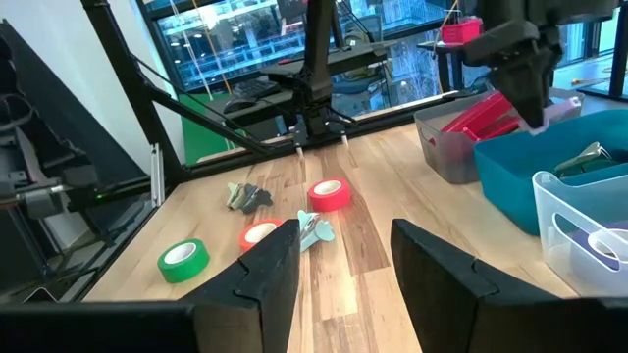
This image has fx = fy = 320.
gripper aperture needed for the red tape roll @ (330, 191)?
2.4 in.

